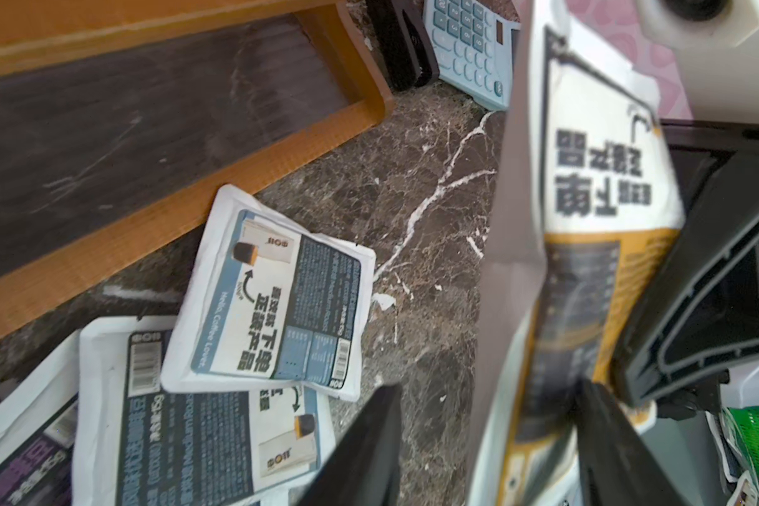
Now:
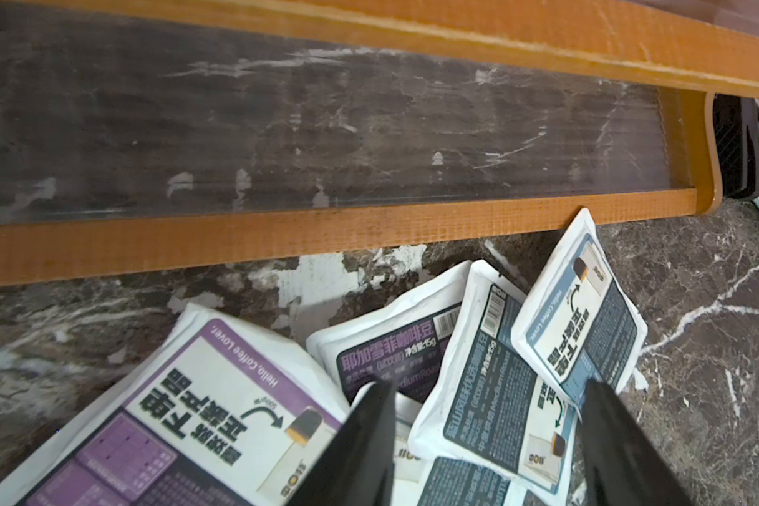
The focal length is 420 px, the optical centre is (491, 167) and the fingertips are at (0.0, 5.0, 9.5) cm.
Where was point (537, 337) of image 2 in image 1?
[209, 358]
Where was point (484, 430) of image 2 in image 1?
[184, 492]
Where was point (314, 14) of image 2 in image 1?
out of view
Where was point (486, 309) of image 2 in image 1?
[129, 370]
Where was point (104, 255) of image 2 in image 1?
out of view
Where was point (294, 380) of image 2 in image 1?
out of view
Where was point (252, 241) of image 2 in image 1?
out of view
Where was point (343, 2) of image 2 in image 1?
out of view
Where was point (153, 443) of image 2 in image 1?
out of view
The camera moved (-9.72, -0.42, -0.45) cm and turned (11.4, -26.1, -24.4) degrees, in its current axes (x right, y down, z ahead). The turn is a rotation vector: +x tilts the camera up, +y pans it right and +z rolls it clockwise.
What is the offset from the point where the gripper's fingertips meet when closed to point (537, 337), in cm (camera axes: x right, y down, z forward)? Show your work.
Match in image 1: (209, 358)
Lens distortion: small
With the camera's turn undone = (209, 358) rotated by (-11.4, 26.1, 24.4) degrees = (359, 331)
Shift in x = 359 - 537 = -178 px
Pixels from centre = 359 - 491 = -132 px
Depth = (focal length × move right - pixels from centre × move ahead) / shift = (420 × (-9.72) - (-132) × (-0.45)) / (-178) = (-4082.4 - 59.4) / (-178) = -4141.8 / (-178) = 23.3 cm
Right of the camera ≈ 2.5 cm
Down from the camera ≈ 8.8 cm
Offset = (right, down, depth) - fingertips = (2.5, 8.8, 23.3) - (0.0, 5.0, 9.5) = (2.5, 3.8, 13.8) cm
Between the fingers? no
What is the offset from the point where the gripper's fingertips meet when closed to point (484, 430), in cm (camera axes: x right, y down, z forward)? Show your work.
Match in image 1: (184, 492)
Lens distortion: small
With the camera's turn undone = (184, 492) rotated by (-11.4, 26.1, 24.4) degrees = (290, 427)
Shift in x = 290 - 484 = -194 px
Pixels from centre = 290 - 491 = -201 px
Depth = (focal length × move right - pixels from centre × move ahead) / shift = (420 × (-9.72) - (-201) × (-0.45)) / (-194) = (-4082.4 - 90.45) / (-194) = -4172.85 / (-194) = 21.5 cm
Right of the camera ≈ -0.3 cm
Down from the camera ≈ 12.6 cm
Offset = (right, down, depth) - fingertips = (-0.3, 12.6, 21.5) - (0.0, 5.0, 9.5) = (-0.3, 7.6, 12.0) cm
Between the fingers? no
